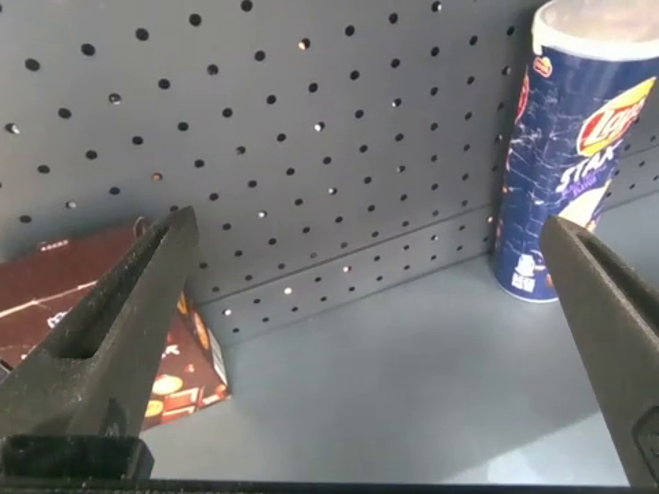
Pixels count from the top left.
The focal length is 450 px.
<question>Need to know how much deeper the spot at [352, 265] is than the spot at [33, 70]. No need to be exact. Use a full sentence.</question>
<answer>Relative to the camera, the spot at [352, 265] is deeper than the spot at [33, 70] by 6 inches.</answer>
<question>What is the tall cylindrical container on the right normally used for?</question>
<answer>It is normally used for holding stacked potato chips.</answer>
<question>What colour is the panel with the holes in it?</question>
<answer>The panel with the holes is grey.</answer>
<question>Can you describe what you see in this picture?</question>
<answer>Between two dark gripper fingers, a grey shelf with a perforated back panel holds a brown snack box on the left and a blue Lay's Stax canister on the right.</answer>
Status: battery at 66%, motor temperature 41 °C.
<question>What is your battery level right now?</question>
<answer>My battery level is 66%.</answer>
